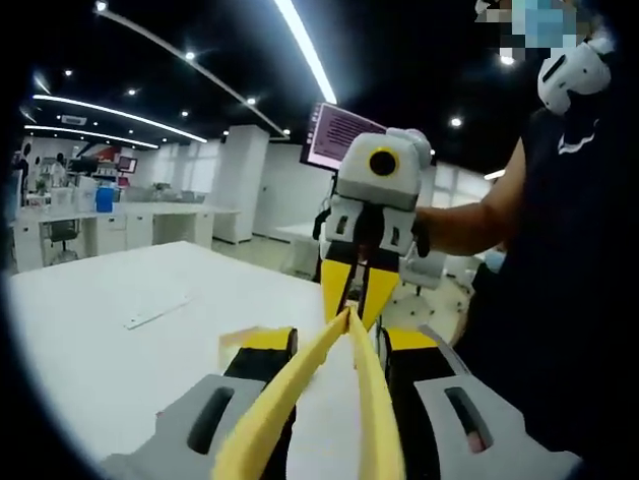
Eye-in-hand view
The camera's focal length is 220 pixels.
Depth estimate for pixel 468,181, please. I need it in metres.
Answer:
4.03m.
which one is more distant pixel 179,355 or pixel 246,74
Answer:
Pixel 246,74.
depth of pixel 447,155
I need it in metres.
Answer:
3.91m.
